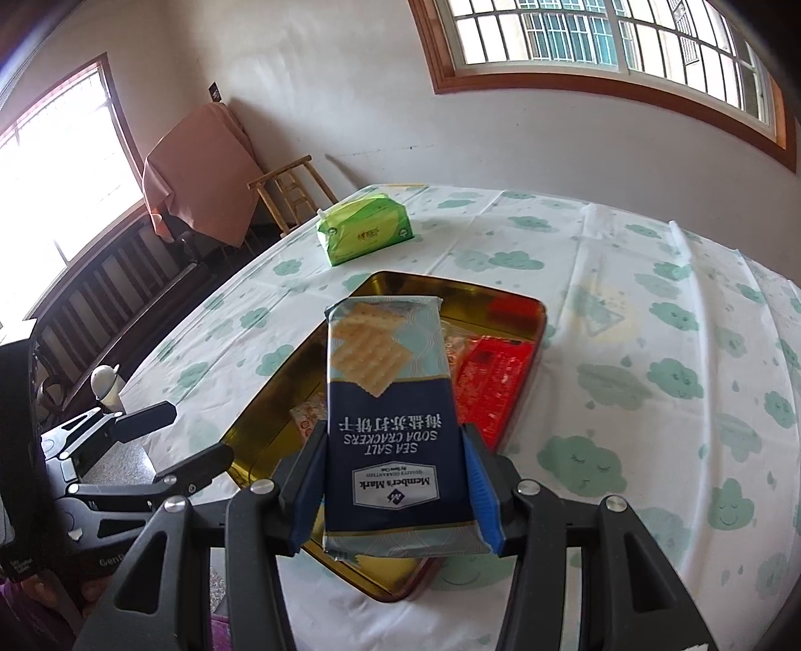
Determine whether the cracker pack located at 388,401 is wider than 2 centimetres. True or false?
True.
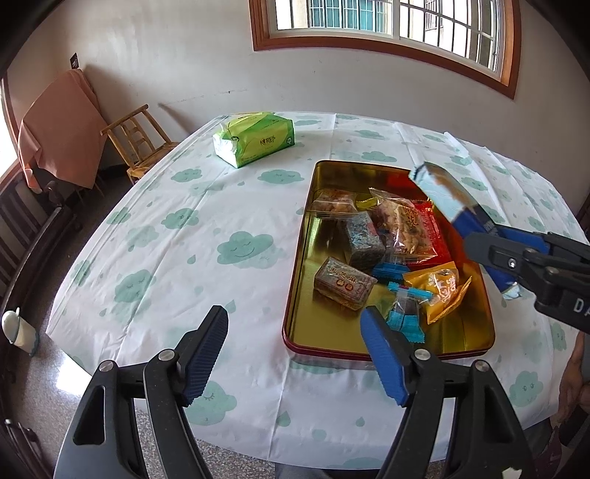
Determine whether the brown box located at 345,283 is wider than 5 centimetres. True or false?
False.
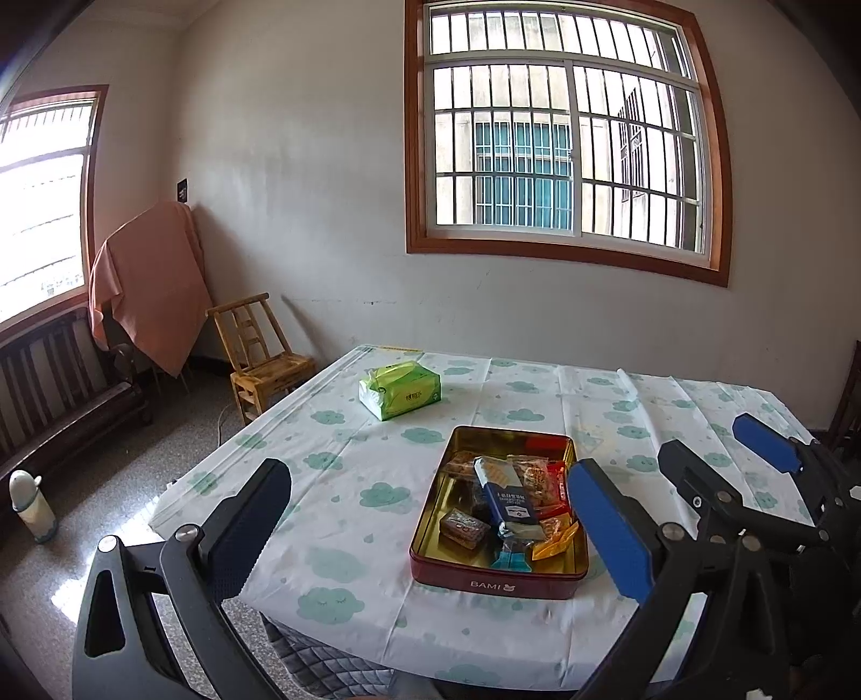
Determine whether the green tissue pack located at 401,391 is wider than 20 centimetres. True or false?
False.
